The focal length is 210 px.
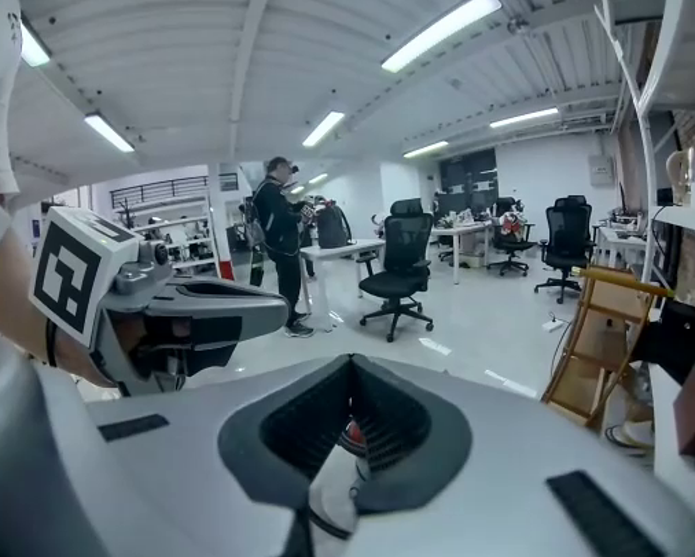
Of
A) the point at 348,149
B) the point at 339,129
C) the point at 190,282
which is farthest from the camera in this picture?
the point at 348,149

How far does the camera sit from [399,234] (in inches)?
76.63

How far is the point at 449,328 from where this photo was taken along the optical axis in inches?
68.64

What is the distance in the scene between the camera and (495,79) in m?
1.724

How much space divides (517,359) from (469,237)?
2.638m

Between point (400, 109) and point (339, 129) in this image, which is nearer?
point (400, 109)

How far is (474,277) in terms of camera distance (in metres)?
2.818

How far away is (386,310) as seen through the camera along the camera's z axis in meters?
1.960

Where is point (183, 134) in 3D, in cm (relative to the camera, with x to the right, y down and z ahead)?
(-271.7, -225.9, 239.9)

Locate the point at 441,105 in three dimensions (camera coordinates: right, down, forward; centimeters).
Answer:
(158.4, -287.0, 260.1)

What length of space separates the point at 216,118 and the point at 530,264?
5.613 metres

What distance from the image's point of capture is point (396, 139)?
13.582 ft

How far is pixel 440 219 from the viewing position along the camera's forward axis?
2.873m

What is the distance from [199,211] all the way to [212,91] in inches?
95.43

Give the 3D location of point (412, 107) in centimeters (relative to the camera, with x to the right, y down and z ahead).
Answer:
(109.8, -284.6, 273.3)

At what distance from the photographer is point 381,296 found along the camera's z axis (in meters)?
1.679

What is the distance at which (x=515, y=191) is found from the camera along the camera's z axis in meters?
3.786

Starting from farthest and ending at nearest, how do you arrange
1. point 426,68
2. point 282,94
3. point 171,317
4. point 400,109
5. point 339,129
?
point 339,129 → point 400,109 → point 282,94 → point 426,68 → point 171,317

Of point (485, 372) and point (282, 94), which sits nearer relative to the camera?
point (485, 372)

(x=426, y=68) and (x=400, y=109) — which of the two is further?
(x=400, y=109)

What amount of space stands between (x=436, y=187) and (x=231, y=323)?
6.109 meters

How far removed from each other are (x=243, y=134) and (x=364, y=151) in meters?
2.877

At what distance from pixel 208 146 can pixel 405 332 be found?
452.6 centimetres
